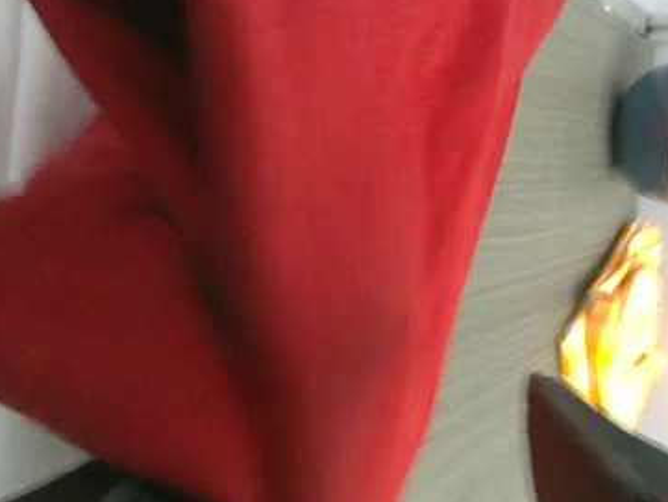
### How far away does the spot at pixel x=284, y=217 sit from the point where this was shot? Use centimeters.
12.3

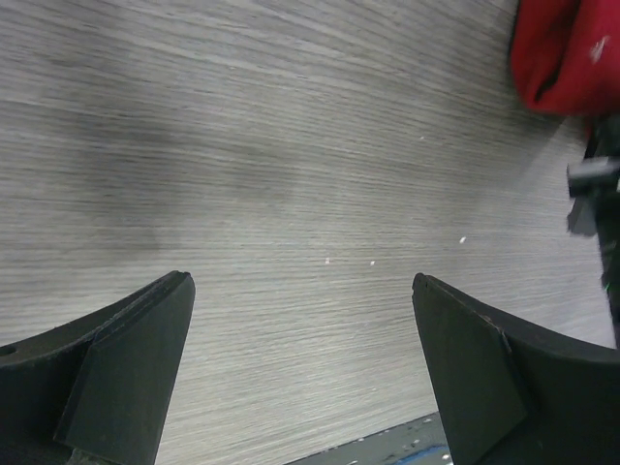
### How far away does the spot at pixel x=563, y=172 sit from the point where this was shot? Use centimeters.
29.8

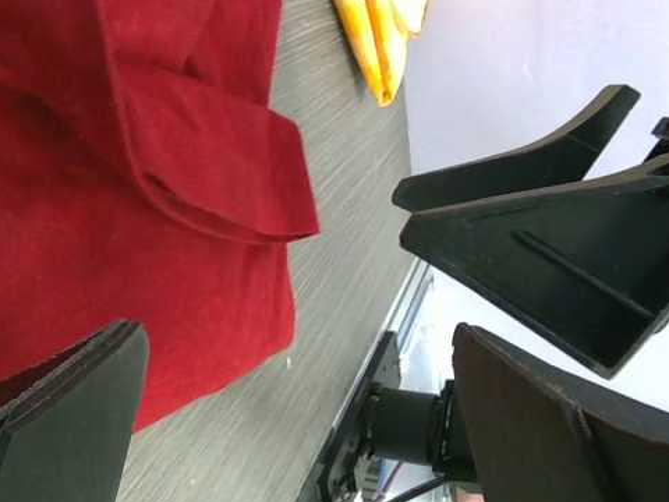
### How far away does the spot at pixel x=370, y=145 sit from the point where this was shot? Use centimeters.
49.7

